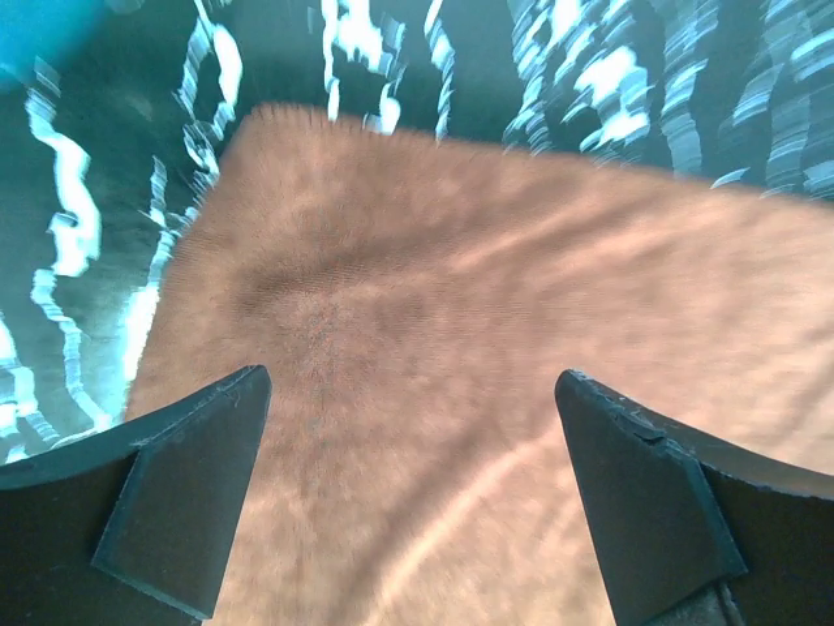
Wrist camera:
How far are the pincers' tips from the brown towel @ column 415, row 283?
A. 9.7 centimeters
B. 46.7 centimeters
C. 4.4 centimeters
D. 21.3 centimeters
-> A.
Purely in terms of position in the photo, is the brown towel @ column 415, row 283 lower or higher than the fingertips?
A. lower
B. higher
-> B.
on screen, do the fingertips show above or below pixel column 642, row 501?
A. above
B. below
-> A.
